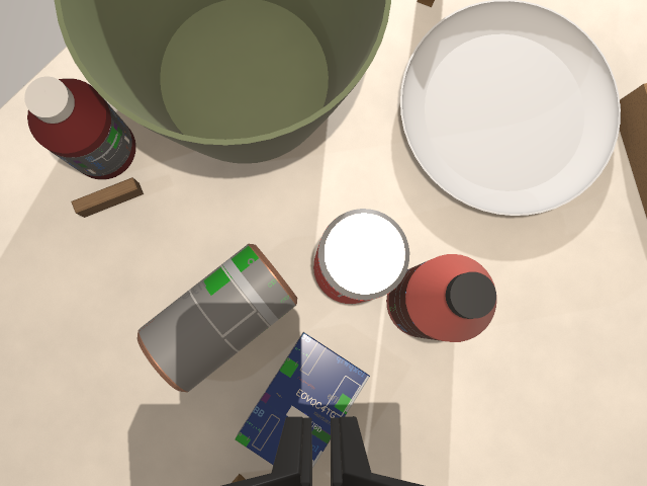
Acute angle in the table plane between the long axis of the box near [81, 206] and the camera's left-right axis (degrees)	23 degrees
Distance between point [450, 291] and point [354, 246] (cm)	8.0 cm
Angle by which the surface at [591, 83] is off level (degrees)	27 degrees
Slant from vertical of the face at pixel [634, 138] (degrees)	0 degrees
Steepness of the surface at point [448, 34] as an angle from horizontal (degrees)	29 degrees
